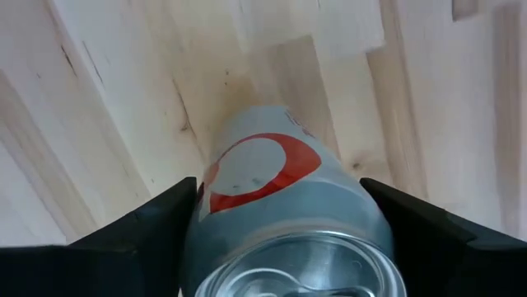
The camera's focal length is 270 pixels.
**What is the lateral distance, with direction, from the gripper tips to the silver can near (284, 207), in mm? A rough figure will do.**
left 5

